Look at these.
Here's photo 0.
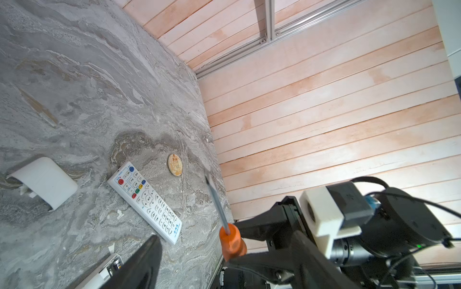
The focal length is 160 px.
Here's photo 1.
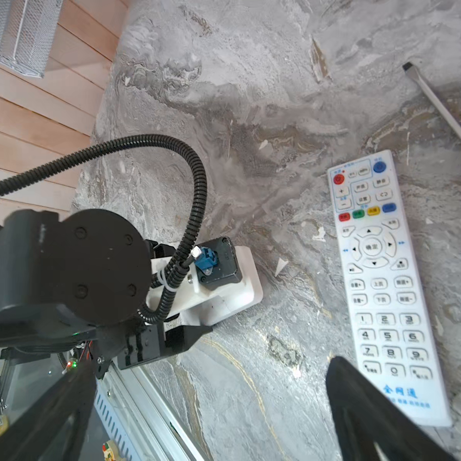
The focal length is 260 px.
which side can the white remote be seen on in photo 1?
Right
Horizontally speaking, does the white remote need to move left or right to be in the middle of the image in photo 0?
Right
